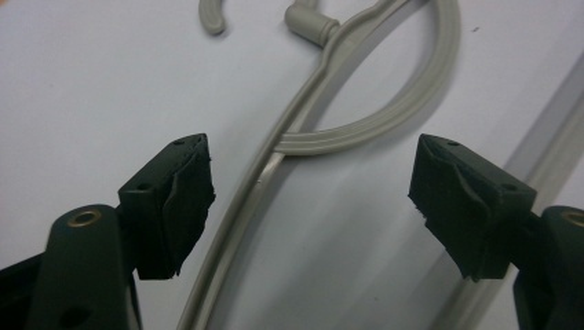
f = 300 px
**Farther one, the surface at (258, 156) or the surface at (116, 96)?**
the surface at (116, 96)

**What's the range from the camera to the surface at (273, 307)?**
12 centimetres

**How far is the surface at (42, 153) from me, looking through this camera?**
15 centimetres

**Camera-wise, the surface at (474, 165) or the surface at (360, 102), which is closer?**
the surface at (474, 165)

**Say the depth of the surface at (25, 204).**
14 centimetres

